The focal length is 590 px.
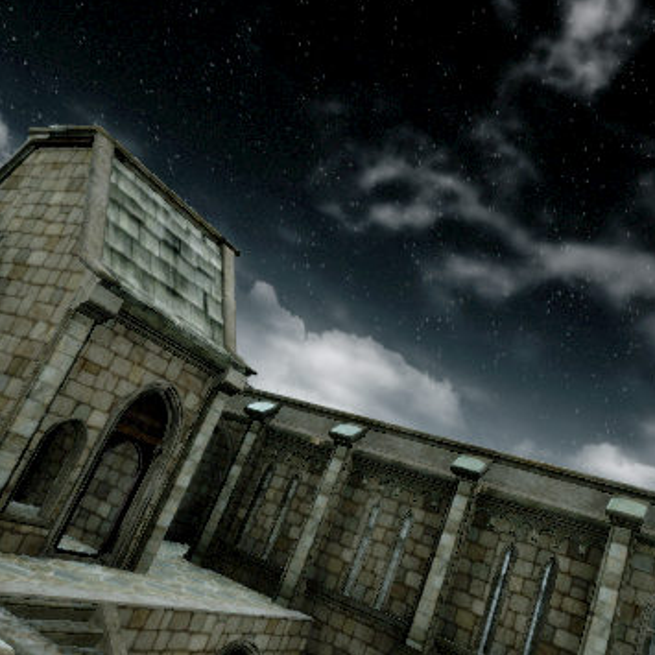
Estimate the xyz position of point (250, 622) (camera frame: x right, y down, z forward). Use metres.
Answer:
(-1.58, 6.35, 12.66)

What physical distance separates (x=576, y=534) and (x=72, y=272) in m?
11.7

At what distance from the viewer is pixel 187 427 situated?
1368 cm

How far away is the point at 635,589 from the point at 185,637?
8957 mm

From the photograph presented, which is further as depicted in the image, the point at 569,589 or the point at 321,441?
the point at 321,441

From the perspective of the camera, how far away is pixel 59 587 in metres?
9.74

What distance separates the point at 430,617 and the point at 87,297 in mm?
9702

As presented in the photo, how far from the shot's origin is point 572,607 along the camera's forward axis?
1173cm

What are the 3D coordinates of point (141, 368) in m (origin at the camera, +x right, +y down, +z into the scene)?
(-3.64, 0.87, 12.56)

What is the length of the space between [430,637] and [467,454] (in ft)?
14.0

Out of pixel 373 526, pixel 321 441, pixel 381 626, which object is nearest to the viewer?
pixel 381 626

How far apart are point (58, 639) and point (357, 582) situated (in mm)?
7464

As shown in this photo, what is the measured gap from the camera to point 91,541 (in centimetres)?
1417

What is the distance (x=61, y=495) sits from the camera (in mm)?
11579

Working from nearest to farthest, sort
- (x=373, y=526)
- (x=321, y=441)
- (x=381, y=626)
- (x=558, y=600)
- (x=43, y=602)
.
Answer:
(x=43, y=602), (x=558, y=600), (x=381, y=626), (x=373, y=526), (x=321, y=441)

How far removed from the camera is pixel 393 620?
1341 cm

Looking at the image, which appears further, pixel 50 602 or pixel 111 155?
pixel 111 155

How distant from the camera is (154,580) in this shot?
12.8 metres

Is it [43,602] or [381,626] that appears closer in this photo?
[43,602]

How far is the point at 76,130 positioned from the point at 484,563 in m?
13.2

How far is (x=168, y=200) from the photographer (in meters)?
15.2

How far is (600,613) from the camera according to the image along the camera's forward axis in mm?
11077

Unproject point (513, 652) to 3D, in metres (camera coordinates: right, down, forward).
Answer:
(4.05, 7.05, 11.94)
